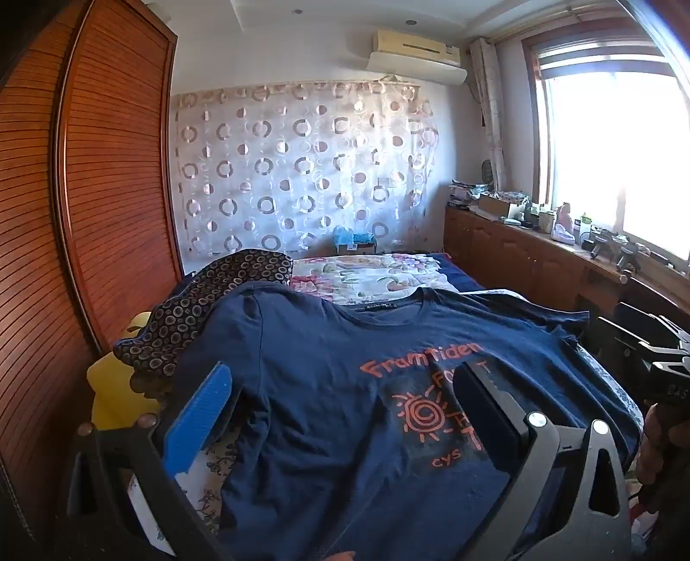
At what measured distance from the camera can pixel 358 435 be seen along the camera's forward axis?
240 mm

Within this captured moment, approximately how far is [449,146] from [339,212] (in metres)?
1.184

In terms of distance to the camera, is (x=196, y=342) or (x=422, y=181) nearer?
(x=196, y=342)

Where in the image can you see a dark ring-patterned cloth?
(207, 302)

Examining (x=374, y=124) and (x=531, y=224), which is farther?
(x=374, y=124)

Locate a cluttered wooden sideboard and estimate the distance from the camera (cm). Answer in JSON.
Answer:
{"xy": [539, 255], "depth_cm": 123.5}

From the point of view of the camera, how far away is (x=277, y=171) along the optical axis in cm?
190.8

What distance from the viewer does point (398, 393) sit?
292 mm

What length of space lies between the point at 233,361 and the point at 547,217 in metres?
1.932

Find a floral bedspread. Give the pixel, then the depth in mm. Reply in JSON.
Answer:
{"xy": [371, 276], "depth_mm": 1331}

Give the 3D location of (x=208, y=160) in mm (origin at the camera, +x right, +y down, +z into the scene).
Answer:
(-1080, -1009, 1754)

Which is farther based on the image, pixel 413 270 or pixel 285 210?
pixel 285 210

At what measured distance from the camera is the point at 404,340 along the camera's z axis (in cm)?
39.1

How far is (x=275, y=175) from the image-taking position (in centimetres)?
191.7

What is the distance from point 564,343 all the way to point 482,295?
8.06 inches

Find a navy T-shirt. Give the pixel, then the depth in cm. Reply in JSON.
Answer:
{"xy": [328, 358], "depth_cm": 35.3}

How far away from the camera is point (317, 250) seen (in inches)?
87.45

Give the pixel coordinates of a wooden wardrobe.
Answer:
[86, 194]

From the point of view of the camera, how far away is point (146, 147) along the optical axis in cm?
77.4

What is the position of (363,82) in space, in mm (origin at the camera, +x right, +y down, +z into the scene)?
(164, -1665, 1691)

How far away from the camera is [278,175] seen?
6.312 feet

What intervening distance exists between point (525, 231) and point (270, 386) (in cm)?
171.0
